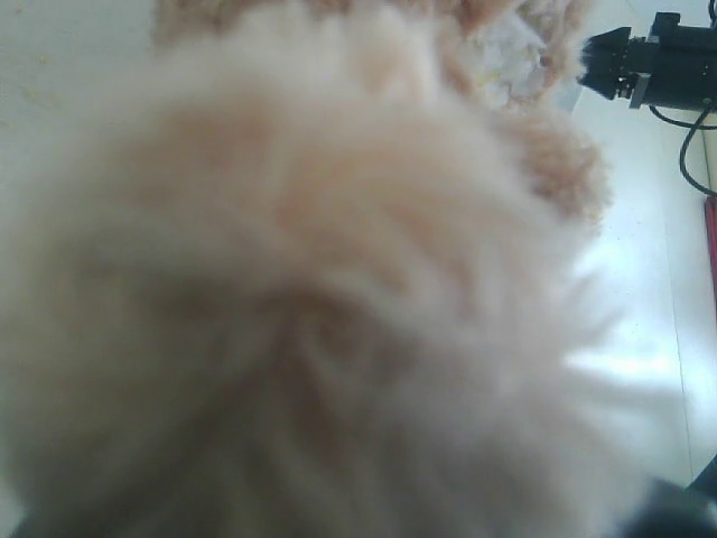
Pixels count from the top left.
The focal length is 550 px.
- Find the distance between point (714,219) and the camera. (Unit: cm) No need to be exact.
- 111 cm
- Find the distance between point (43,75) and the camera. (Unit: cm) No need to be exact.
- 20 cm
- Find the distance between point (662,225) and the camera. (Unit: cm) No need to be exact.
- 82 cm
